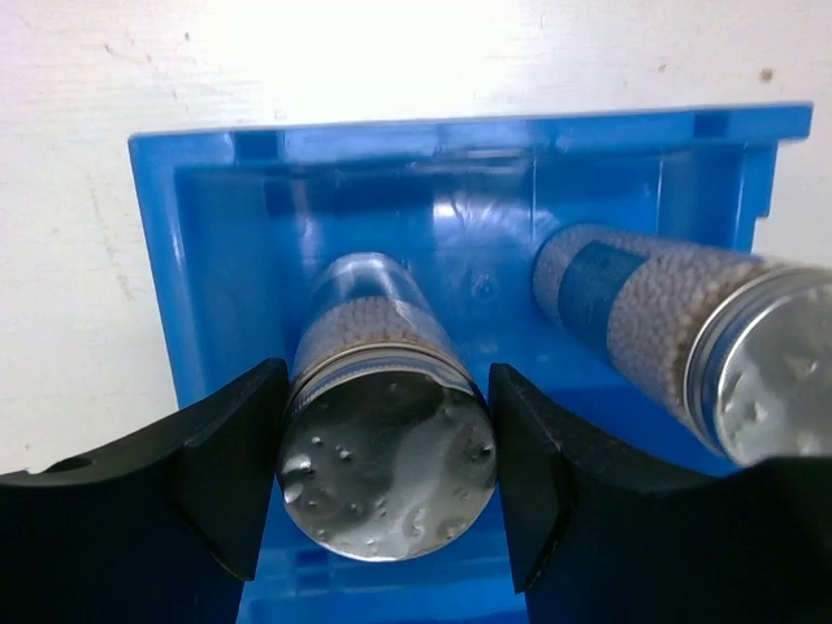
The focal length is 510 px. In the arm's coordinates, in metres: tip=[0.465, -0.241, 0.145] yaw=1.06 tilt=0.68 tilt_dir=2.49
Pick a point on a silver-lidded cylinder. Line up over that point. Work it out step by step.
Silver-lidded cylinder: pixel (386, 475)
Spot straight below the gripper: (387, 374)
Offset right in the picture ≈ -0.002 m
Offset up in the picture ≈ -0.015 m
Picture right, in the arm's axes = (cos(yaw), sin(yaw)) = (cos(1.06), sin(1.06)) = (0.489, 0.872)
Picture up, in the arm's axes = (-sin(yaw), cos(yaw)) = (-0.872, 0.489)
Move = offset right × picture right + offset up × picture up = -0.002 × (0.489, 0.872) + (-0.015) × (-0.872, 0.489) = (0.012, -0.009) m
New position = tip + move = (0.465, -0.241) + (0.012, -0.009) = (0.477, -0.250) m
Distance to move = √(0.012² + (-0.009)²) = 0.015 m
Lined up before moving (within 0.02 m)? 0.015 < 0.02, so yes
